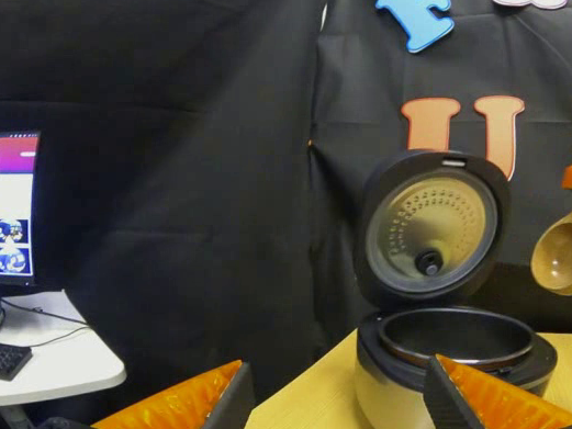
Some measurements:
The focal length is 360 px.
<question>Looking at this photo, is pixel (x=362, y=42) or pixel (x=132, y=29) farther from where the picture was taken?
(A) pixel (x=132, y=29) (B) pixel (x=362, y=42)</question>
<answer>B</answer>
<question>Depth reading at pixel (x=371, y=386)?
(A) 32.8 cm (B) 8.3 cm (C) 16.5 cm</question>
<answer>A</answer>
<question>What's the camera's distance to pixel (x=400, y=85)?
(A) 147.5 cm (B) 86.8 cm</question>
<answer>B</answer>
